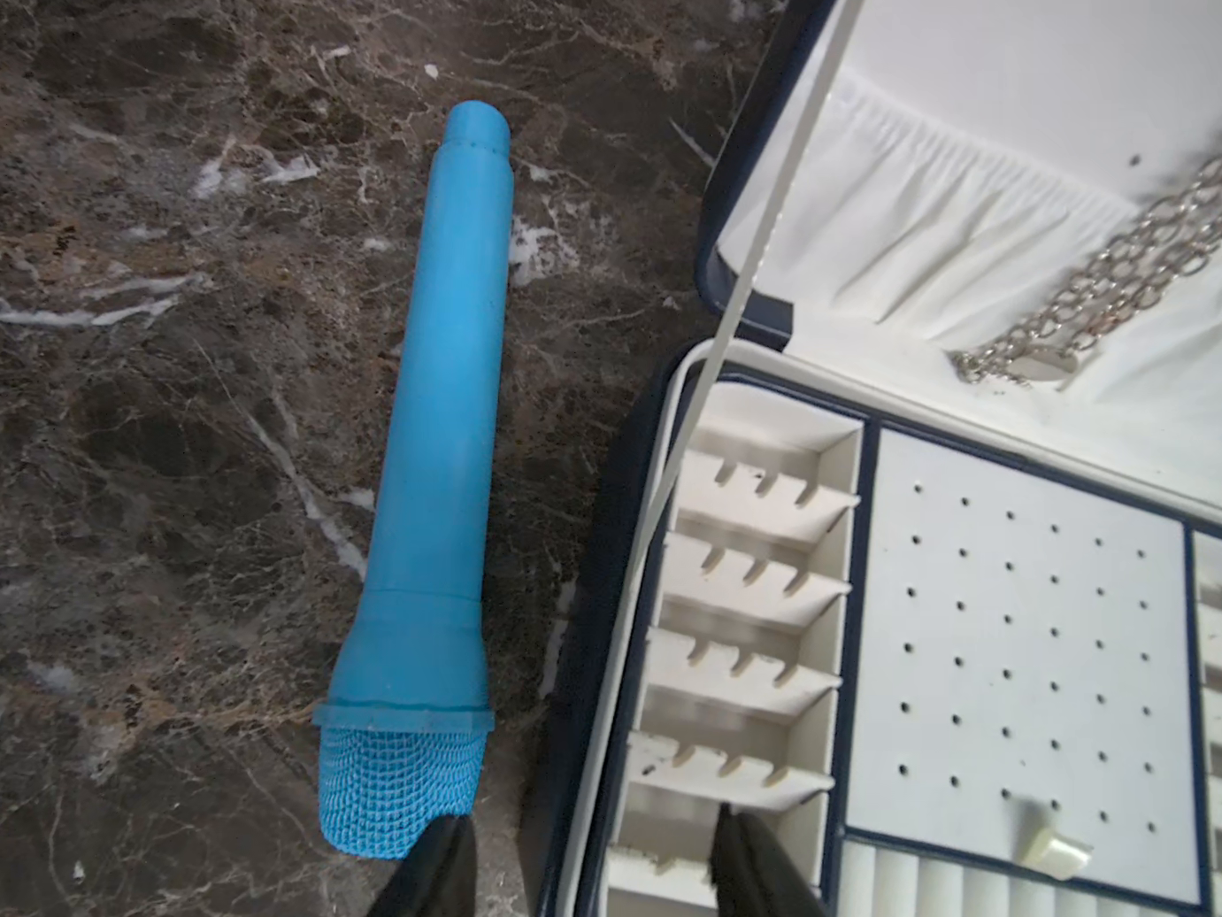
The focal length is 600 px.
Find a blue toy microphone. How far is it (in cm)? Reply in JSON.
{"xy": [405, 714], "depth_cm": 15.1}
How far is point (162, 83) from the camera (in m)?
0.226
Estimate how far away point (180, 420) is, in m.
0.201
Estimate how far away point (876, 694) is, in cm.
15.2
